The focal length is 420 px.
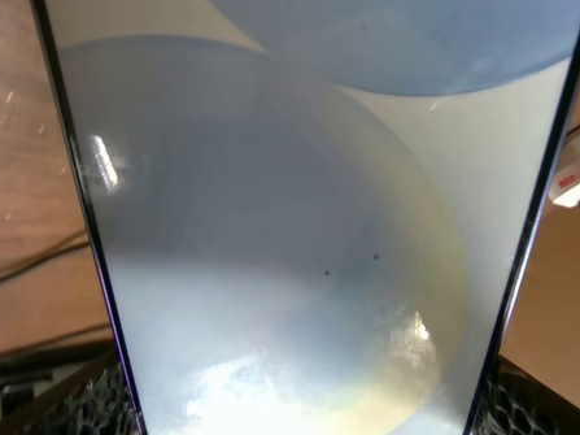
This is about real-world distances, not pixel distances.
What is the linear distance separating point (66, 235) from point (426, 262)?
0.230 meters

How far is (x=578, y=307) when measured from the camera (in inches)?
30.16

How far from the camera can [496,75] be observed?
5.9cm

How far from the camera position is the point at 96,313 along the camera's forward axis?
362 mm

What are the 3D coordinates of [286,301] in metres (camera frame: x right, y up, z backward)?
(-0.001, -0.016, -0.080)

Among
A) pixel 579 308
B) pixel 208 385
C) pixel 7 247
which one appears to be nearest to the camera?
pixel 208 385

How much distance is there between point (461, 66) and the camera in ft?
0.196

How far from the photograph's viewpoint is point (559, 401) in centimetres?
6.7

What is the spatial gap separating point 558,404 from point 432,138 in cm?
4.8

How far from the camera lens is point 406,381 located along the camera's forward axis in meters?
0.085

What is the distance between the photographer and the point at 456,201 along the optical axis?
0.068 metres

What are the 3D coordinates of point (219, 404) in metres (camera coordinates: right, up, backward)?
(-0.015, -0.040, -0.091)

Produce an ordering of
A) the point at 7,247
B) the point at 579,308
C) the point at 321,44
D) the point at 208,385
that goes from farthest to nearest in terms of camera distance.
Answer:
1. the point at 579,308
2. the point at 7,247
3. the point at 208,385
4. the point at 321,44

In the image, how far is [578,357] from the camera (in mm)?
758

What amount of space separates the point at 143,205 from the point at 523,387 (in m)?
0.075

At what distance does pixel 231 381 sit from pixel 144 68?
6.2 centimetres

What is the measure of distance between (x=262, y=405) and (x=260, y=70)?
0.069 meters

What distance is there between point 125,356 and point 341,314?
0.045 meters

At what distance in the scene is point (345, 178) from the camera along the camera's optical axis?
0.227ft

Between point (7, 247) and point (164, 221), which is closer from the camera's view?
point (164, 221)

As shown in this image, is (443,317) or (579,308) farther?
(579,308)

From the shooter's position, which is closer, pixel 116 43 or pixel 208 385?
pixel 116 43

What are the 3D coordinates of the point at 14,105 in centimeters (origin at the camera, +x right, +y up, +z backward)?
(-10.2, 4.2, -16.2)
